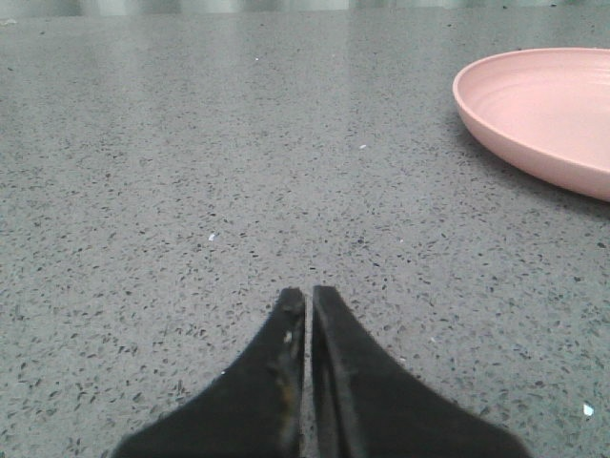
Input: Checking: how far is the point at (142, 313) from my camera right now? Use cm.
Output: The camera is 18.1 cm from the point at (142, 313).
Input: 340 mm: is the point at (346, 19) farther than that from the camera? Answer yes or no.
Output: Yes
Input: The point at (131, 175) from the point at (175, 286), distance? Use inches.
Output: approx 4.1 in
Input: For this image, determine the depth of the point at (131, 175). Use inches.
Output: Around 10.6 in.
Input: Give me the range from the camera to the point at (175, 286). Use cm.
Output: Its depth is about 19.3 cm.
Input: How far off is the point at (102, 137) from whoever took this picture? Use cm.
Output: Approximately 31.3 cm.
